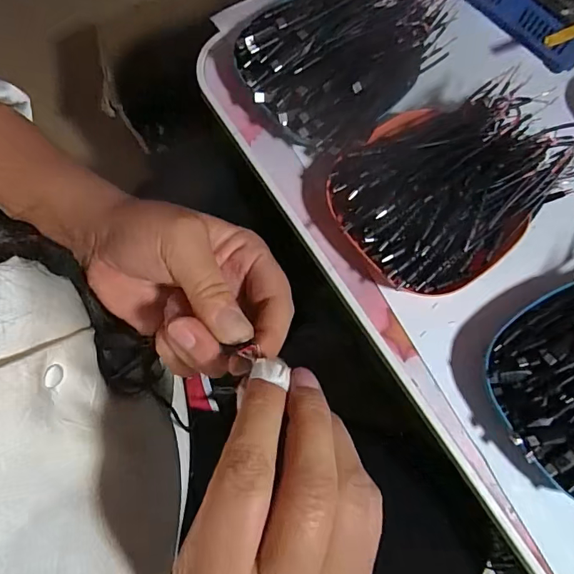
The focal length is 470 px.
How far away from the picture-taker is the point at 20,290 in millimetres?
215

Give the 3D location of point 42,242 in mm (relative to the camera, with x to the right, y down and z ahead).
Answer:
(-122, -22, 226)

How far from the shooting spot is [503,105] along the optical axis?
36.0cm

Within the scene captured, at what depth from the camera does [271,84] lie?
1.219 ft

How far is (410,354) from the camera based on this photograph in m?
0.366

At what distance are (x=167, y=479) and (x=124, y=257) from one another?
6.08 inches

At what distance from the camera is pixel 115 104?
63.9 centimetres

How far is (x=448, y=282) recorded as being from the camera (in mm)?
347

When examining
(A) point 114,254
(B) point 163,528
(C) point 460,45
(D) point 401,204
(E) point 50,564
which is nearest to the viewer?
(E) point 50,564

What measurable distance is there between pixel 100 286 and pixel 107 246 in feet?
0.073

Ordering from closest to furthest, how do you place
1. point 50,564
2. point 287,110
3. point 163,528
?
point 50,564, point 163,528, point 287,110

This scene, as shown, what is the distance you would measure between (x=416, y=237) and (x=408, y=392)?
0.118 metres

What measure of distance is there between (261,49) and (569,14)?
26.0 centimetres

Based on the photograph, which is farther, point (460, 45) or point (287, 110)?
point (460, 45)

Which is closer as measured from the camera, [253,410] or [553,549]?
[253,410]

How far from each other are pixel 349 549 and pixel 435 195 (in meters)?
0.236

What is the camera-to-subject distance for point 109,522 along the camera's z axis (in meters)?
0.231

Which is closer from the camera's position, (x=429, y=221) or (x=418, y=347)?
(x=429, y=221)

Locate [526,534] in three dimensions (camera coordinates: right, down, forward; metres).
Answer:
(0.167, 0.173, 0.340)

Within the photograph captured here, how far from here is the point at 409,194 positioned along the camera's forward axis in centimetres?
33.0

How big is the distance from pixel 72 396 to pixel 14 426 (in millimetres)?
33

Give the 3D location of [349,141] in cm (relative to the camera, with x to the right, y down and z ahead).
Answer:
(4.9, -11.4, 37.0)

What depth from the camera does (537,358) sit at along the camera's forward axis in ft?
1.105
